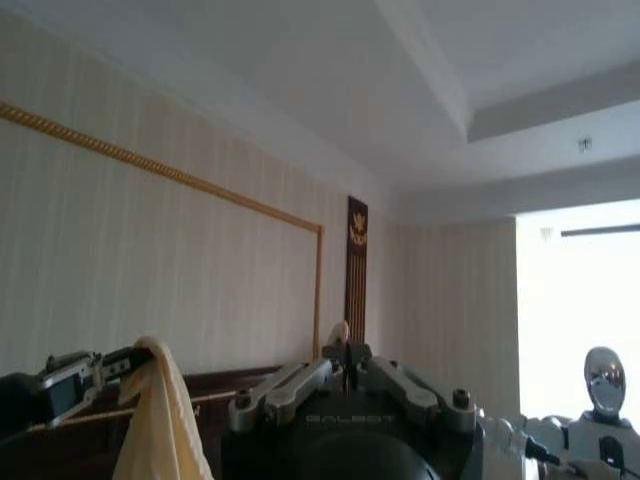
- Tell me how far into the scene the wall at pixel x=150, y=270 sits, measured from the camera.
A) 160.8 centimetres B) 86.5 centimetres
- A)
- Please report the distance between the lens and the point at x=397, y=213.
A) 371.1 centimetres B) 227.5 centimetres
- A)
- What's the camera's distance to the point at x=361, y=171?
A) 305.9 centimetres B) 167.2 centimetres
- A)
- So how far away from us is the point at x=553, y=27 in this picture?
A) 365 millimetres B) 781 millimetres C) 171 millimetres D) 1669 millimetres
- D)
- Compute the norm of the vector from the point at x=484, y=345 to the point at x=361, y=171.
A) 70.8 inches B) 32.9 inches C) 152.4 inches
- A)
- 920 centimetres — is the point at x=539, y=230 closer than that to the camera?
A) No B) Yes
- B)
